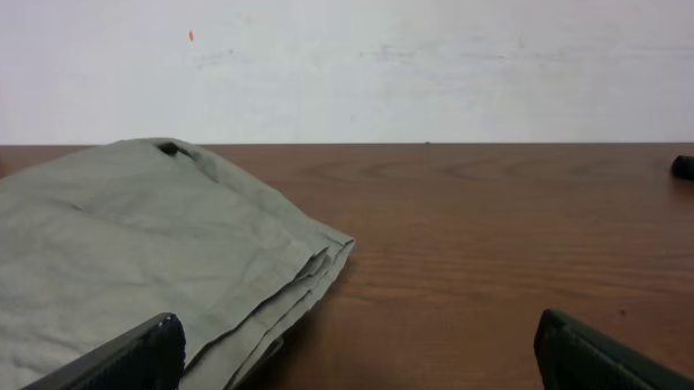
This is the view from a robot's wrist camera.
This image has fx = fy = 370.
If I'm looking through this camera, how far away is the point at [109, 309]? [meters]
About 0.183 meters from the camera.
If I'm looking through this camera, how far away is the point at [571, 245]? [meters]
About 0.385 meters from the camera.
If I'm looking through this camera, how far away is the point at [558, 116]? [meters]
About 0.595 meters from the camera.
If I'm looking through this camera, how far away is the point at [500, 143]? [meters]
About 0.621 meters from the camera.
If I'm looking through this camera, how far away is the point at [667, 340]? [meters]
About 0.284 meters from the camera.
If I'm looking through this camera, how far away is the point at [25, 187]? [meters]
About 0.267 meters from the camera.
